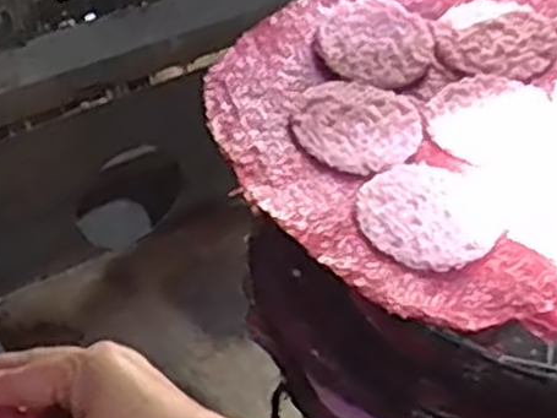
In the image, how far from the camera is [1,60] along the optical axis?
935 mm

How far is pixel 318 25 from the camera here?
24.38 inches

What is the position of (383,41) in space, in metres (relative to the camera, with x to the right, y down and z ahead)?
(0.068, -0.110, 0.619)

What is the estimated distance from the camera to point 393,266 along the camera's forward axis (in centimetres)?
48.1

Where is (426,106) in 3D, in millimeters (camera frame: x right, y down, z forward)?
(91, -63, 581)

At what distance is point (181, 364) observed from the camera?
84.2 centimetres

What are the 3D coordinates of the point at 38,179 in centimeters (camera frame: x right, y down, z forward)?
(-22.2, -2.6, 83.2)

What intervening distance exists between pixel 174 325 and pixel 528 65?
413 millimetres

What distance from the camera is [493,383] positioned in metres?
0.456

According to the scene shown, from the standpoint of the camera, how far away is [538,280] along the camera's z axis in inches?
18.87

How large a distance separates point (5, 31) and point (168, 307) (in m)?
0.341

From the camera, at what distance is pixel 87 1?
3.260ft

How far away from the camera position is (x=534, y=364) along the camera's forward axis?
1.448ft

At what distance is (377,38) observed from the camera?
621 millimetres
